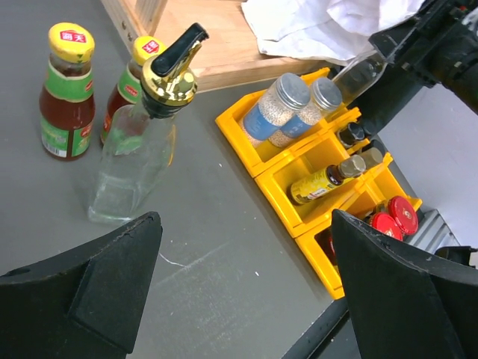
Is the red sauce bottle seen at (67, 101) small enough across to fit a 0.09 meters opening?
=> yes
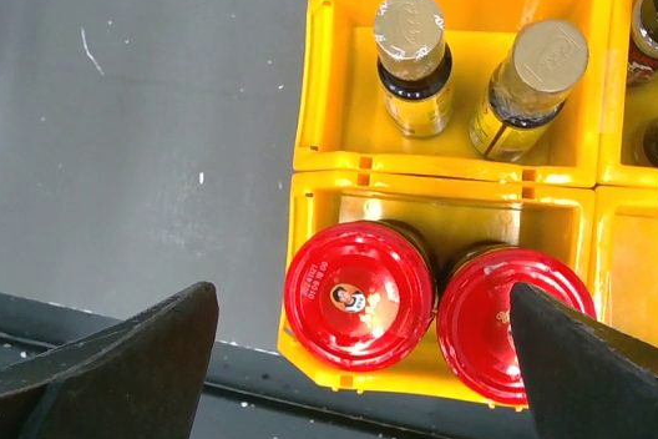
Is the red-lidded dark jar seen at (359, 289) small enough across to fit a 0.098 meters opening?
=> yes
